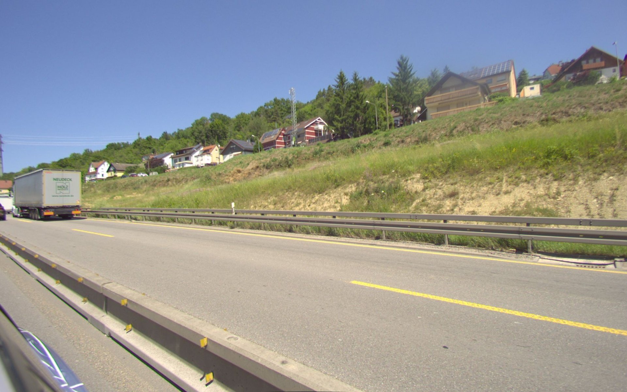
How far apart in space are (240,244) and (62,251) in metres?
5.24

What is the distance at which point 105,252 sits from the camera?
30.9 feet

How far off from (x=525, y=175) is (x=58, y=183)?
30.5 metres

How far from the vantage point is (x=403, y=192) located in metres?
15.5

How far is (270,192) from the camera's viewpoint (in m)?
22.3

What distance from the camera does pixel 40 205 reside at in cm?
2573

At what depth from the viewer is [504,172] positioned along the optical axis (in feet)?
45.1

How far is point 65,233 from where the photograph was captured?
15.5 metres

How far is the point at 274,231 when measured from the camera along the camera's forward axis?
13761mm

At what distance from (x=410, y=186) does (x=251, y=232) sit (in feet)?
25.8

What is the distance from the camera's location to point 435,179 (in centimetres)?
1542

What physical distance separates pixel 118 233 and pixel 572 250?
1706 centimetres

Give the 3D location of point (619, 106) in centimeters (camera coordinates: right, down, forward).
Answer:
(2350, -647, 2463)

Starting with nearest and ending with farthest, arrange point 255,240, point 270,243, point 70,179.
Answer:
point 270,243 < point 255,240 < point 70,179

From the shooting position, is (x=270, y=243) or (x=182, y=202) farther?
(x=182, y=202)

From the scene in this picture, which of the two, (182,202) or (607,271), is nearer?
(607,271)

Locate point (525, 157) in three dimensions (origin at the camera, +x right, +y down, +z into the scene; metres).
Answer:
(9.10, -1.53, 13.70)

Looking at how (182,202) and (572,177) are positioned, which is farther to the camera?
(182,202)

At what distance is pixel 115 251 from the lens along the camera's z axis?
969cm

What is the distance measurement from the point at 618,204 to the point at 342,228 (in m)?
8.73

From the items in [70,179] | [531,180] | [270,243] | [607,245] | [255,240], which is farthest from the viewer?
[70,179]

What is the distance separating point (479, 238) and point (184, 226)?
47.7 feet

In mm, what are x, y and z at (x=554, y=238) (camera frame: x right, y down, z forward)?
(5582, 968, 7413)
